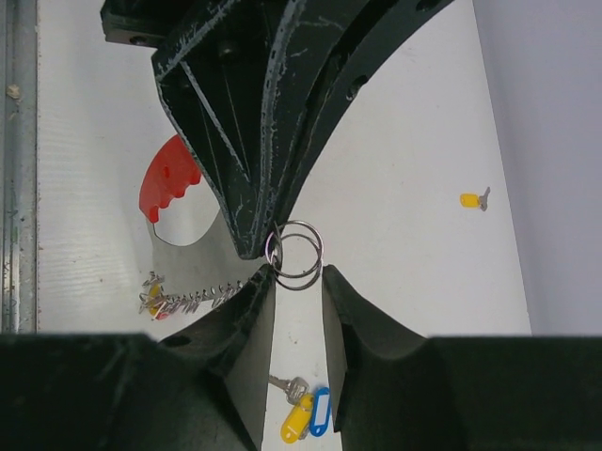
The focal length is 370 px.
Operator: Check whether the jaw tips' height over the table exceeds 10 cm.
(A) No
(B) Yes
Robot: B
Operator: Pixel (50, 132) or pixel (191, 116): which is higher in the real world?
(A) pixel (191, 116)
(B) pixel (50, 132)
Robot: A
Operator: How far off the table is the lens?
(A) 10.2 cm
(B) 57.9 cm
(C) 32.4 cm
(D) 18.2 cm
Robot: C
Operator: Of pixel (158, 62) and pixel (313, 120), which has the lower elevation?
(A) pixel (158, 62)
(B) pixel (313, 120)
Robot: A
